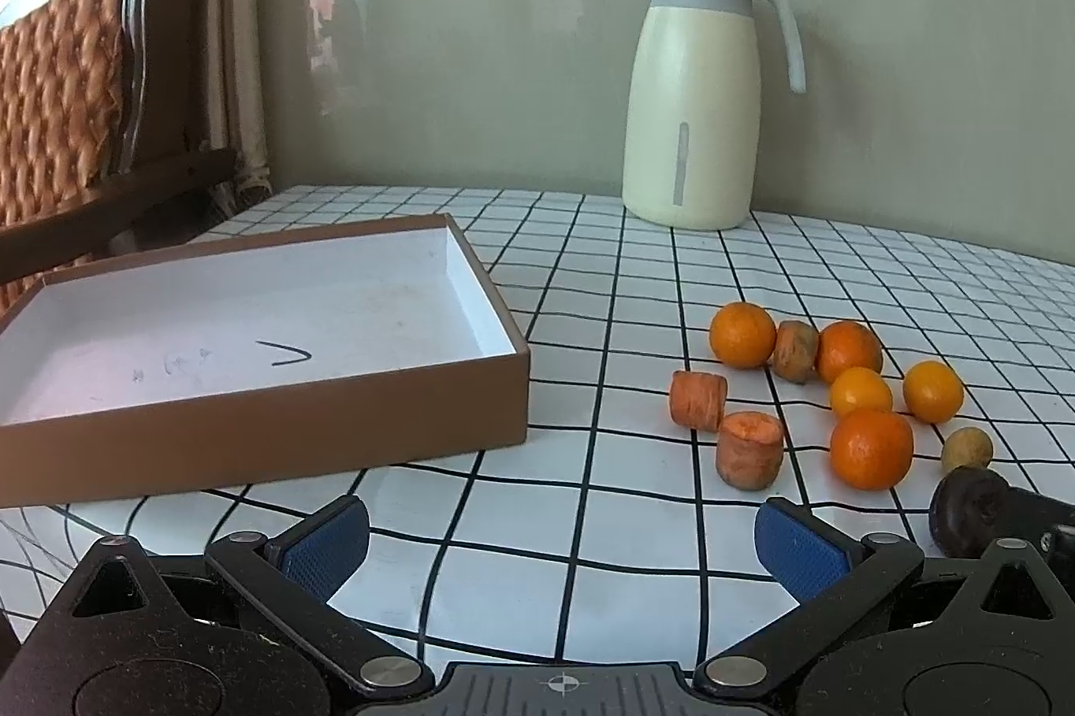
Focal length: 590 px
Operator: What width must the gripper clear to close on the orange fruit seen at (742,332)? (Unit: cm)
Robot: About 3.8 cm across.
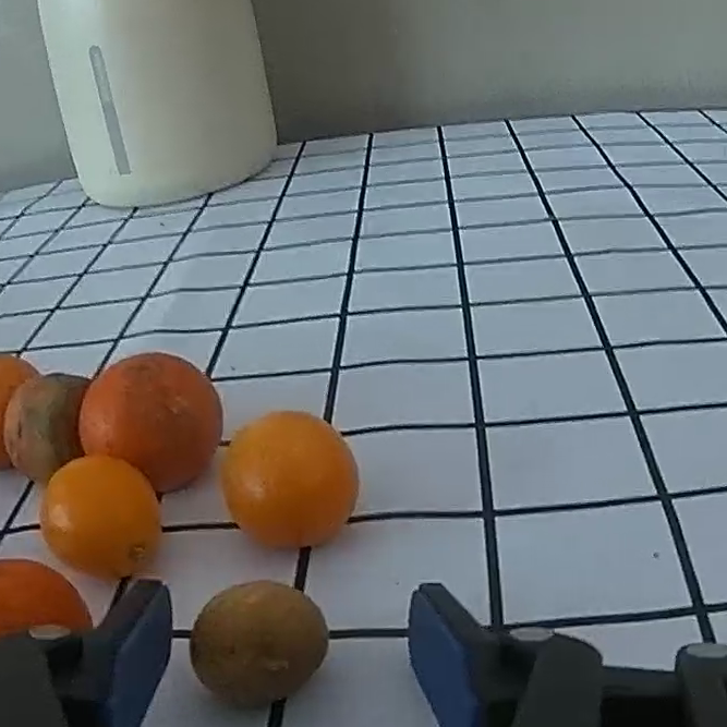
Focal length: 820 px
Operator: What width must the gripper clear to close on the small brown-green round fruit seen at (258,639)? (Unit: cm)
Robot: About 2.8 cm across.
